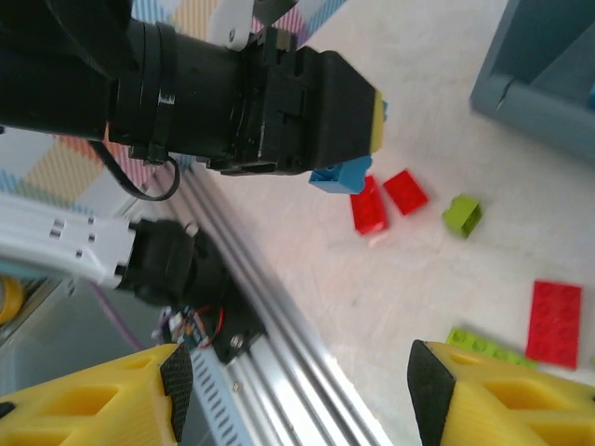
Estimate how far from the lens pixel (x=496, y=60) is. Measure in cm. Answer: Around 33.4 centimeters.
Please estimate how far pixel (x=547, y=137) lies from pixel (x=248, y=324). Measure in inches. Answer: approx 14.0 inches
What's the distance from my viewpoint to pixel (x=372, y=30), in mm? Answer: That's 544 millimeters.
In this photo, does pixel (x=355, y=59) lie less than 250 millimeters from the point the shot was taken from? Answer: nope
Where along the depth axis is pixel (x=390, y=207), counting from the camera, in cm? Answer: Its depth is about 40.9 centimeters.
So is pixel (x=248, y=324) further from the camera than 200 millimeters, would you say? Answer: yep
